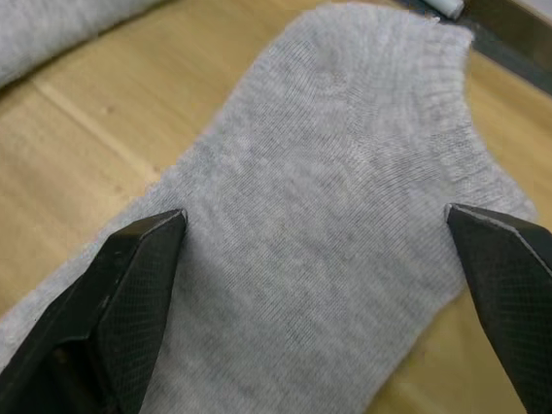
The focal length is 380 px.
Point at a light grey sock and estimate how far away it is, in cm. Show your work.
Location: (318, 265)
Opposite edges: (172, 168), (387, 377)
Span in the image = sqrt((387 - 172)^2 + (377 - 168)^2) = 300 px
True span: about 8.5 cm
Depth = focal length * true span / span in the image = 380 * 8.5 / 300 = 10.8 cm
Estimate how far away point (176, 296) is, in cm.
10.0
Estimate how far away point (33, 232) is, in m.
0.117
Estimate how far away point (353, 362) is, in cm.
9.6
